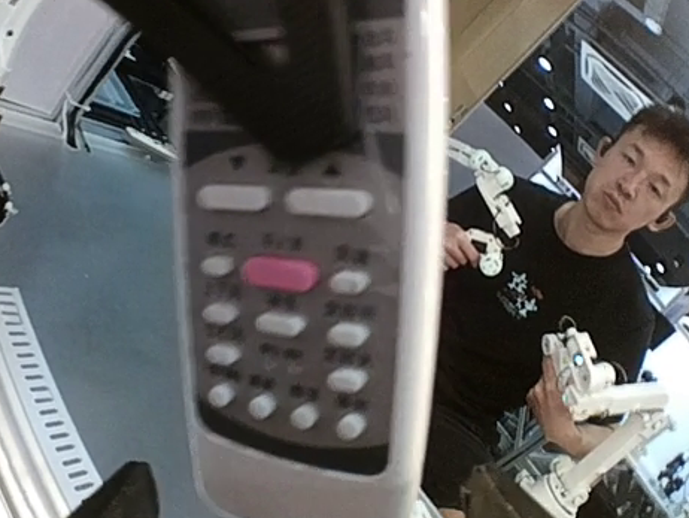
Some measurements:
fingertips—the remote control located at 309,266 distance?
The remote control located at 309,266 is 0.048 meters away.
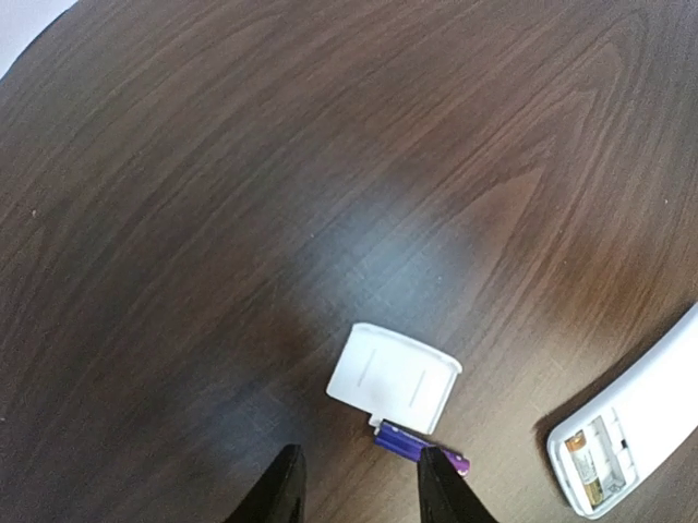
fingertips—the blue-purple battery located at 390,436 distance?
The blue-purple battery located at 390,436 is 0.050 meters away.
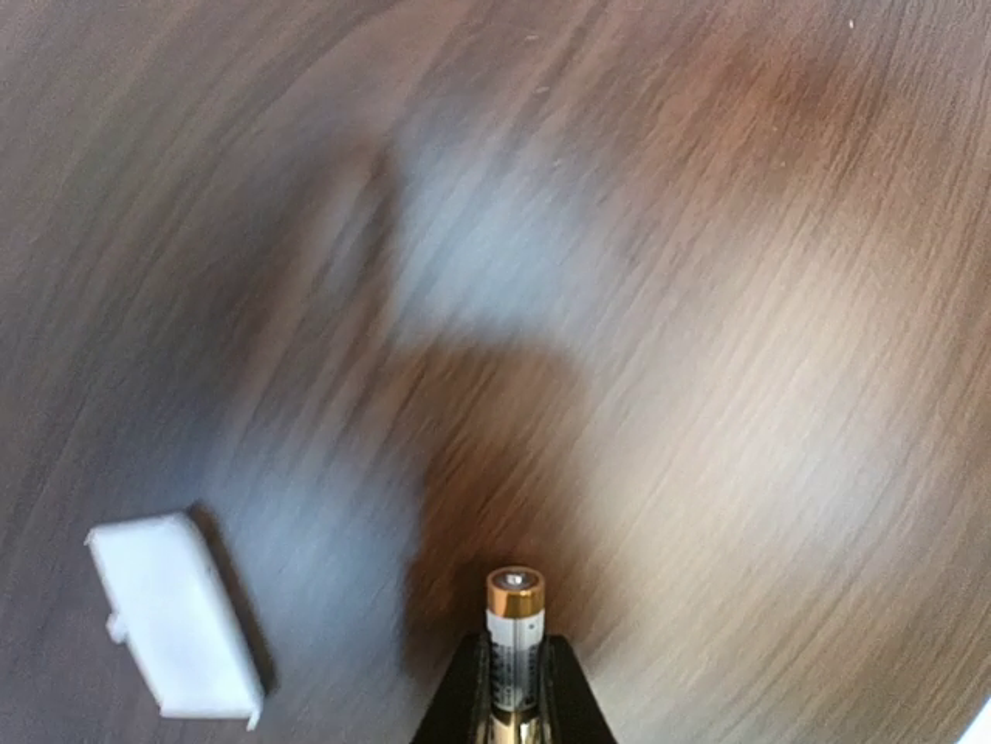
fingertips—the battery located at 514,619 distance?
The battery located at 514,619 is 0.016 meters away.
